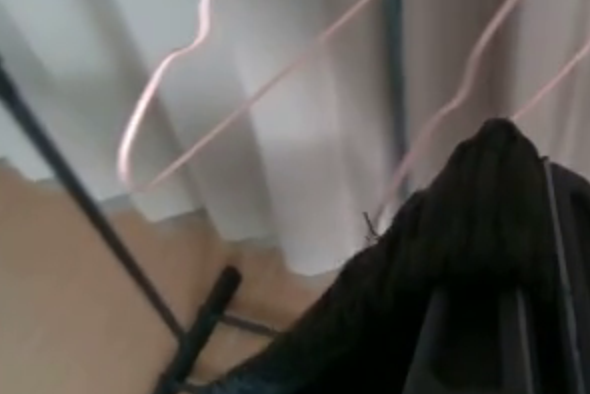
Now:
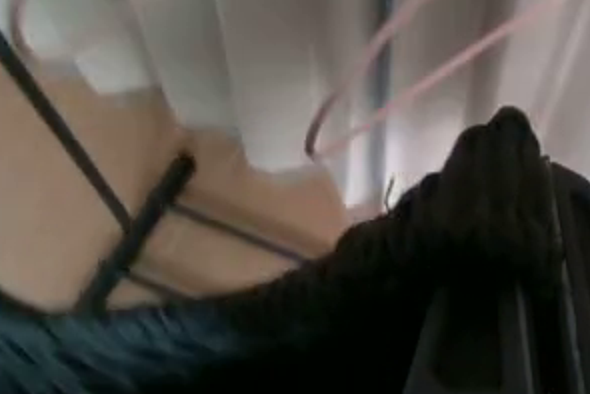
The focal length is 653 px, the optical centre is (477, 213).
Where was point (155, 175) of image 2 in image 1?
[204, 291]
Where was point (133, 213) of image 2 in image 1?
[186, 326]
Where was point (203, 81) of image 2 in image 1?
[244, 199]
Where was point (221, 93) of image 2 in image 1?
[261, 208]
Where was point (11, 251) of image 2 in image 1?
[78, 374]
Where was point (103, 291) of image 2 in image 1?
out of view
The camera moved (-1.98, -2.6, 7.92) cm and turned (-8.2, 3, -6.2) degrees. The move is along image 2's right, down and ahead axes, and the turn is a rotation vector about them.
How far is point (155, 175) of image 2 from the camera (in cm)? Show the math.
In image 1: (204, 291)
Lens distortion: small
With the camera's turn undone = (204, 291) rotated by (8.2, -3, 6.2) degrees = (162, 166)
Parallax in y = 166 - 175 = -9 px, too small to triangulate
Depth by eye ~ 136.0 cm
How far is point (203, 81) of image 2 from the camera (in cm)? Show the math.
In image 1: (244, 199)
Lens distortion: small
With the camera's turn undone = (244, 199) rotated by (8.2, -3, 6.2) degrees = (209, 75)
Parallax in x = 209 - 203 = 6 px, too small to triangulate
Depth by eye ~ 126.1 cm
